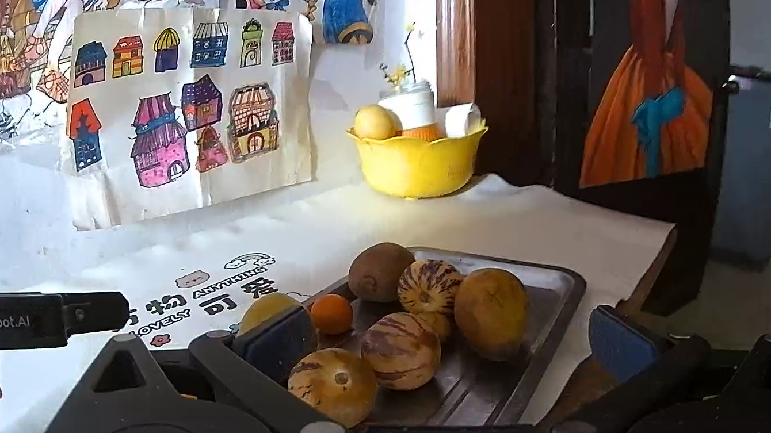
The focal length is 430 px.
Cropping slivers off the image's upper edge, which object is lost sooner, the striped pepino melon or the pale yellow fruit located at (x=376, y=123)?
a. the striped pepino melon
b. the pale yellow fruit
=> b
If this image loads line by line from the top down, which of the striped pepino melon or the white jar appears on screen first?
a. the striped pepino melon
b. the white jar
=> b
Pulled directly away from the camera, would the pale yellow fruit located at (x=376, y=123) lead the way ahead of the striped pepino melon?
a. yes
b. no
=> a
